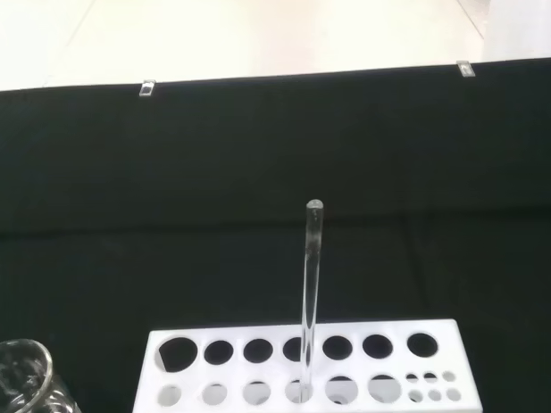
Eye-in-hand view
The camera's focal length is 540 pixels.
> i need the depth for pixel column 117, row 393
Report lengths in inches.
18 in or so.
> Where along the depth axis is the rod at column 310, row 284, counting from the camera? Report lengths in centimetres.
The rod at column 310, row 284 sits about 31 cm away.
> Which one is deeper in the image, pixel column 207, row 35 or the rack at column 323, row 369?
Pixel column 207, row 35 is farther.
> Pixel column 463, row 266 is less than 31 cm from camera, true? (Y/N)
N
